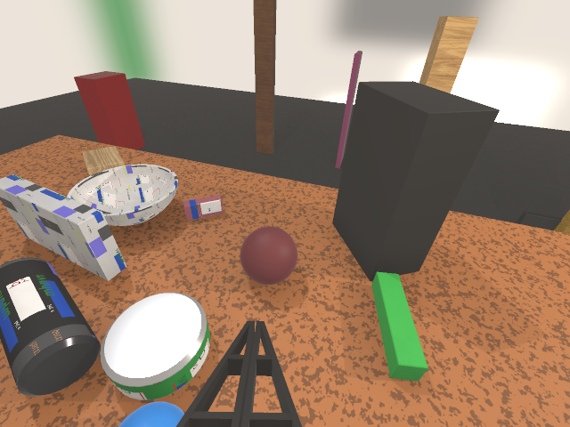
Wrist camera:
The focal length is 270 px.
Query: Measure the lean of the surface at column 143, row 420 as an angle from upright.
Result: 68°.
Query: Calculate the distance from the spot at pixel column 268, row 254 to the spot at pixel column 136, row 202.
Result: 27.5 cm.
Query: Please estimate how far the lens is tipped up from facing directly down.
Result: 53°.
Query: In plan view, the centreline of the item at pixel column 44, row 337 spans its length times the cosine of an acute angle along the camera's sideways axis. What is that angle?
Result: 41°.
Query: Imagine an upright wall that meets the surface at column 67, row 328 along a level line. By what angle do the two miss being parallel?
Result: 56°.
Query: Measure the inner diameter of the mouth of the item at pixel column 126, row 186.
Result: 13.2 cm.
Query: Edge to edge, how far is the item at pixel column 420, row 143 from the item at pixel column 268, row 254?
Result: 8.4 cm.
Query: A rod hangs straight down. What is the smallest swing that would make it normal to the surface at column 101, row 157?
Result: 0°.
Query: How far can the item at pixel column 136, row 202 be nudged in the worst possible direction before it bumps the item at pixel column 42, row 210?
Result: 1.0 cm.
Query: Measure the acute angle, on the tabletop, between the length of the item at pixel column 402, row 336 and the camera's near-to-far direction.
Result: 4°.
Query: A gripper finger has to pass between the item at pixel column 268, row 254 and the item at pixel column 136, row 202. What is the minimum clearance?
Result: 13.5 cm.
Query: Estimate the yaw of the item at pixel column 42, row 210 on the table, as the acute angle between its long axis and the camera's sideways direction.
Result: 26°.
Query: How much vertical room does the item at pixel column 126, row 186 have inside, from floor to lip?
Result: 4.5 cm.
